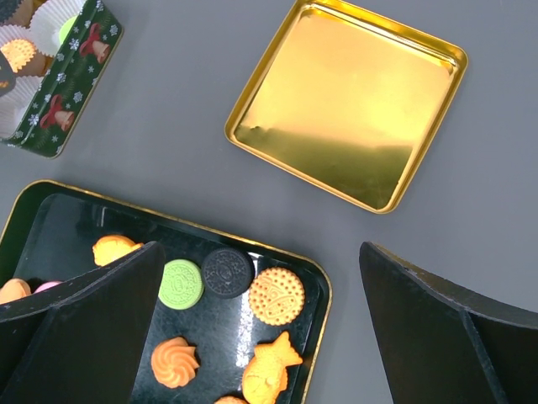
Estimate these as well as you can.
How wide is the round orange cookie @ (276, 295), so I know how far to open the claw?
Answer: 1.9 in.
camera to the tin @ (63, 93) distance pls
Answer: 12.6 in.
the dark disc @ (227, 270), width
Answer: 1.8 in.
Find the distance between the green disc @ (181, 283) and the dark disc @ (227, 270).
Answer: 1.8 in.
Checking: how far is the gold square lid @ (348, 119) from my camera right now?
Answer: 12.2 in.
